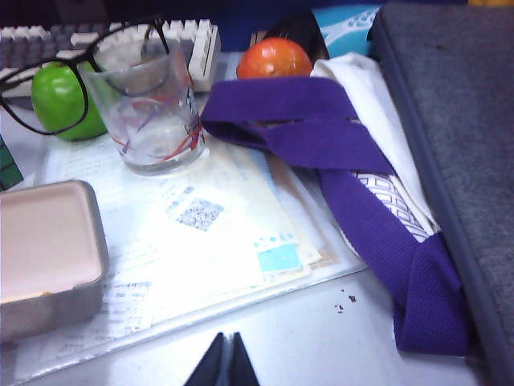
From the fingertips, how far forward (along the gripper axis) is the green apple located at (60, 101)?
around 26 cm

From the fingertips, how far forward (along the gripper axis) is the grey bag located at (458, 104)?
around 19 cm

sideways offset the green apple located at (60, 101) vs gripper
left 18 cm

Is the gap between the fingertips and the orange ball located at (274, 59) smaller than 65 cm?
yes

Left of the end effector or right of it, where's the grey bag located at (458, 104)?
right

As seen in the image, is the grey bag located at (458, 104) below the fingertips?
no

